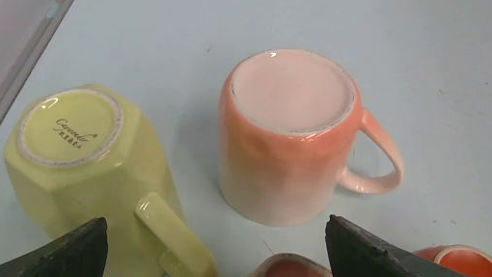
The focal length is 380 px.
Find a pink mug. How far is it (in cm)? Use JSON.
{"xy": [286, 142], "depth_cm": 19.7}
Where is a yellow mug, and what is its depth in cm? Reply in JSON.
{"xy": [78, 171], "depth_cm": 15.6}
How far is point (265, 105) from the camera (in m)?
0.206
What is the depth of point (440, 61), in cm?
36.1
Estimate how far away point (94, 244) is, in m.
0.135
